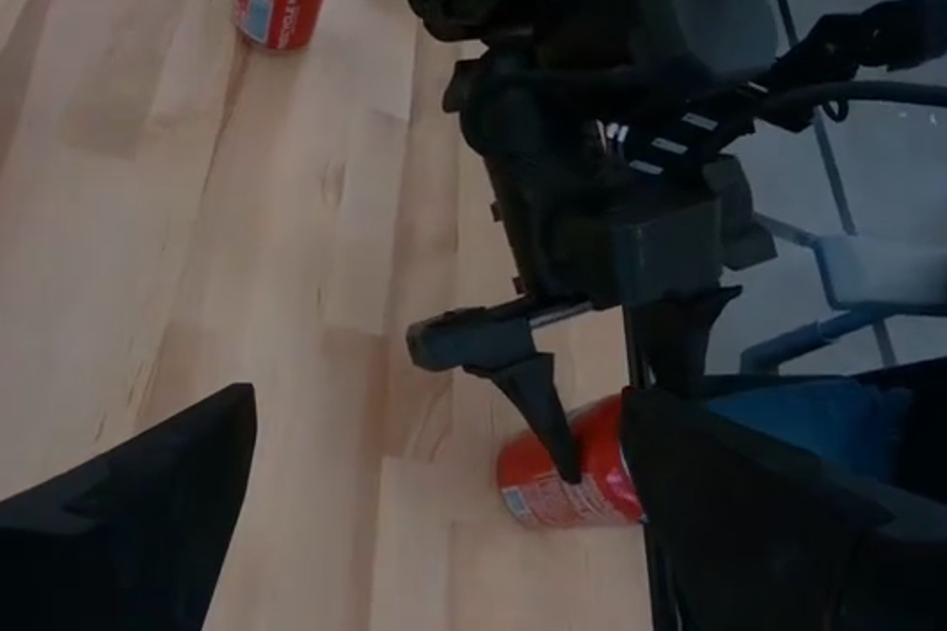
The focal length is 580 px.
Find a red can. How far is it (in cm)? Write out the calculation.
Pixel: (281, 23)
Endpoints: (235, 21), (315, 21)
Span in the image = 315 - 235 = 80 px
True span ≈ 5.8 cm
Distance = focal length × true span / span in the image = 580 × 5.8 / 80 = 42.0 cm
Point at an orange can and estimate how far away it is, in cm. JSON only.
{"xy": [549, 503], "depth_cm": 31.6}
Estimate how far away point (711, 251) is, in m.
0.226
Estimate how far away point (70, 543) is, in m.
0.054
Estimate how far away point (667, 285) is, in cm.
22.7
